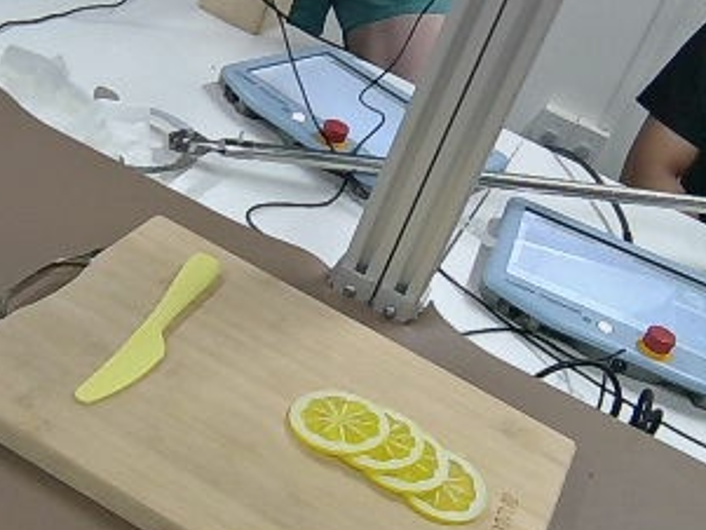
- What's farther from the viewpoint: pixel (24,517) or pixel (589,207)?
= pixel (589,207)
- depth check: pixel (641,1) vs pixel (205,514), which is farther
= pixel (641,1)
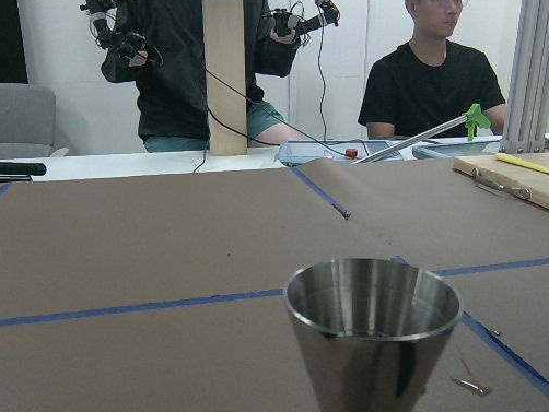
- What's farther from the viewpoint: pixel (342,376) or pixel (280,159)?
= pixel (280,159)
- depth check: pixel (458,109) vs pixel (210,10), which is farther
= pixel (458,109)
